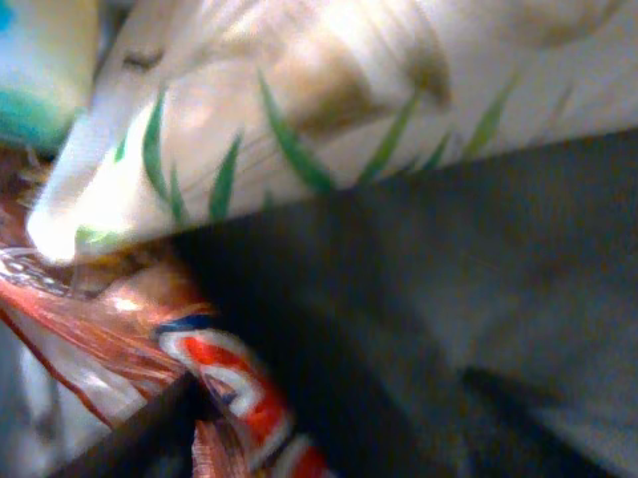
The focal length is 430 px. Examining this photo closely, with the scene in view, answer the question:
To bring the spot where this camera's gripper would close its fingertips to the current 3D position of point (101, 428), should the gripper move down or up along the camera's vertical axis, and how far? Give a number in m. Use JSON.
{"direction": "down", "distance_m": 0.022}

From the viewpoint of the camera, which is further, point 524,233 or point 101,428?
point 101,428

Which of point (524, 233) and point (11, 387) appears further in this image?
point (11, 387)

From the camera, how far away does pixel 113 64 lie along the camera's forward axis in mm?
73

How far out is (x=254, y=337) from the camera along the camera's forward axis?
0.358 feet

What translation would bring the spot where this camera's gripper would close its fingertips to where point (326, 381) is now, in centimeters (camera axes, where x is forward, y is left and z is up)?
(1.2, 0.0, -0.1)

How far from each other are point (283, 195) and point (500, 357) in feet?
0.217

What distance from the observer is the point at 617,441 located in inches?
3.54

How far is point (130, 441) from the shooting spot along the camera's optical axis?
64 mm

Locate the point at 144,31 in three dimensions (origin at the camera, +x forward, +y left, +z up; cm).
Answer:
(7.6, 3.0, 3.6)

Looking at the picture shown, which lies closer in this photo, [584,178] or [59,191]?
[59,191]

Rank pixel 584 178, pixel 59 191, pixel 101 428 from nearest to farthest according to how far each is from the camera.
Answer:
pixel 59 191
pixel 584 178
pixel 101 428

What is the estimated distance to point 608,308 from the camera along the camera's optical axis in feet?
0.281

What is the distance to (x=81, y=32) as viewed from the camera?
0.067 metres

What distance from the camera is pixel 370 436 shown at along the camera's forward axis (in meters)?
0.106

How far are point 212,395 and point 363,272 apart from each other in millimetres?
42

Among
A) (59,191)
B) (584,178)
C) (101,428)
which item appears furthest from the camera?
(101,428)

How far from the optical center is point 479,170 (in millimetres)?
89

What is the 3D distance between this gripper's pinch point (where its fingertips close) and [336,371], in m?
0.011

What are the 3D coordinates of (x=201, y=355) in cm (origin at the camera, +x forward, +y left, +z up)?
(8.5, 2.3, -2.3)

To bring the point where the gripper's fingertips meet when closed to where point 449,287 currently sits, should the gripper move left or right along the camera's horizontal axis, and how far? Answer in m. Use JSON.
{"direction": "right", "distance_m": 0.027}

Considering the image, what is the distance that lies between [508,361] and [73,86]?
0.098 metres

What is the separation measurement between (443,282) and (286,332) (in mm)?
40

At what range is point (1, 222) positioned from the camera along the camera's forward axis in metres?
0.081

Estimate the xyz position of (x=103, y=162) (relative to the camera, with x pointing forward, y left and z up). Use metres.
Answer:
(0.060, 0.030, 0.010)

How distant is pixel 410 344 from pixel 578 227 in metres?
0.044
